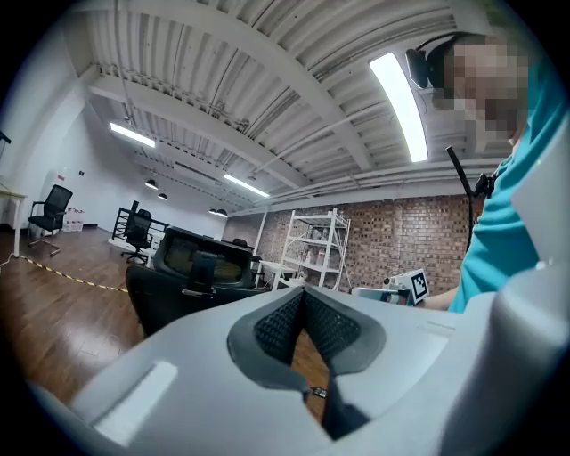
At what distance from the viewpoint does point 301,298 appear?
94 mm

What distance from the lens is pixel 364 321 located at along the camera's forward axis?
0.053 m

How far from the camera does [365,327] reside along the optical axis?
0.157 ft

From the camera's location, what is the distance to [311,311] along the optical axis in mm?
87
